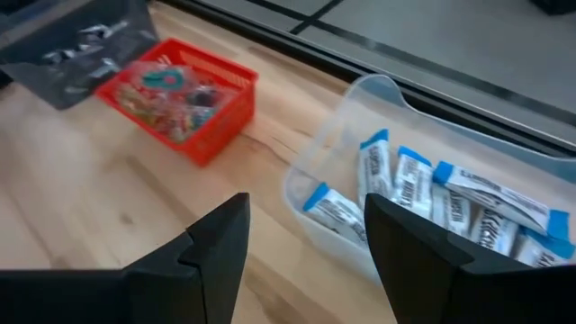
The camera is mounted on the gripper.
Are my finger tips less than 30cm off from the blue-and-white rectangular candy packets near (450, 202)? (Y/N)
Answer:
Y.
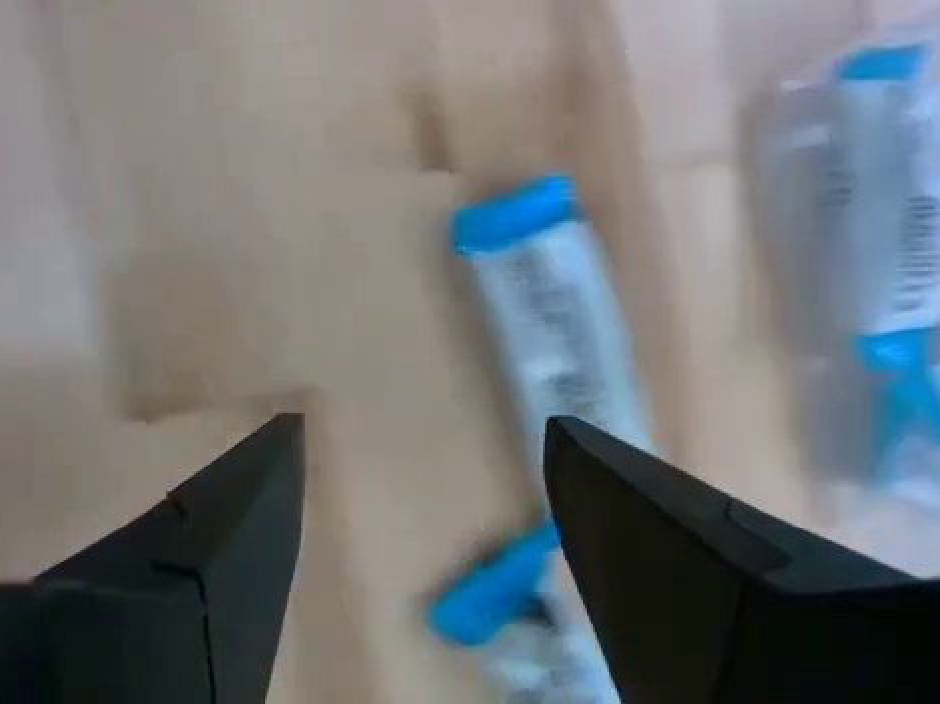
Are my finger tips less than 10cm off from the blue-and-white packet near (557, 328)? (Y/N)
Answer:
Y.
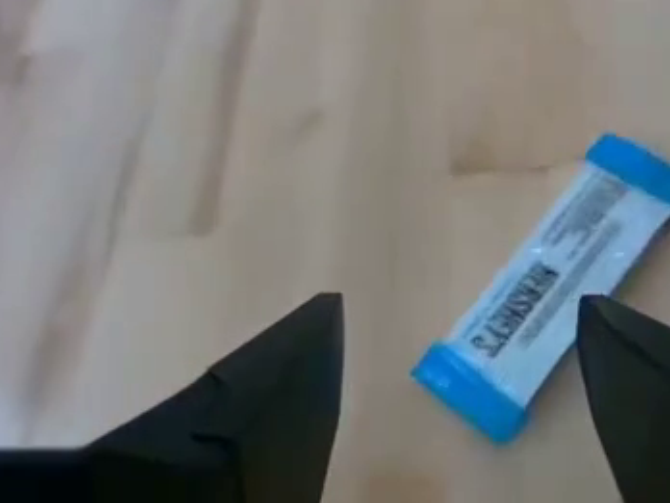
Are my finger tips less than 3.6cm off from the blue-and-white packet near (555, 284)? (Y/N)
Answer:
N.
